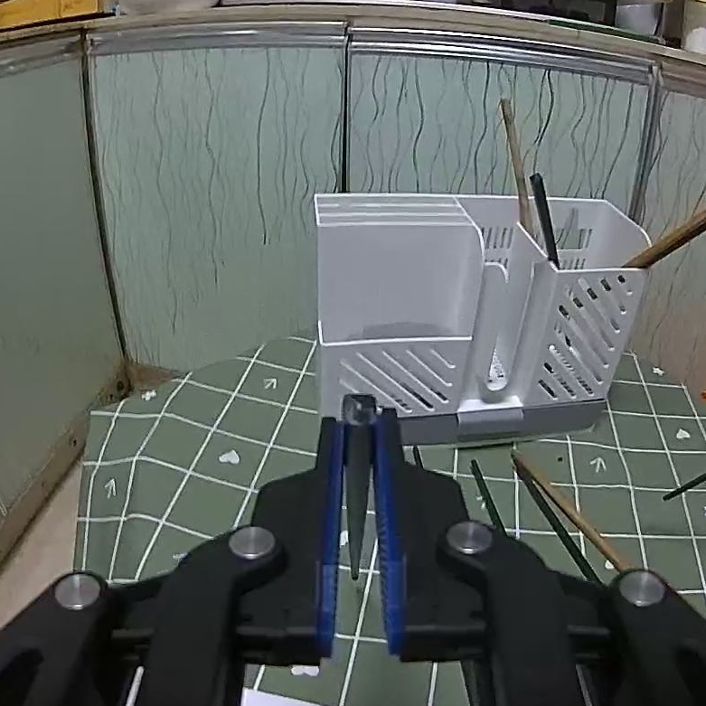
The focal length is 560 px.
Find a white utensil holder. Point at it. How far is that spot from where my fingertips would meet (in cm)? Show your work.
Where the fingertips would meet: at (351, 446), depth ≈ 13.1 cm
White utensil holder: at (444, 313), depth ≈ 37.6 cm
Forward = object depth - fingertip depth = 37.6 - 13.1 = 24.5 cm
Right of the fingertips ≈ 6.3 cm
Down from the fingertips ≈ -2.7 cm
Distance = sqrt(forward^2 + right^2 + down^2) = sqrt(24.5^2 + 6.3^2 + (-2.7)^2) = 25.4 cm
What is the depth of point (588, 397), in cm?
41.9
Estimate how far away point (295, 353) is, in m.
0.53
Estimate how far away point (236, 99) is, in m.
0.79
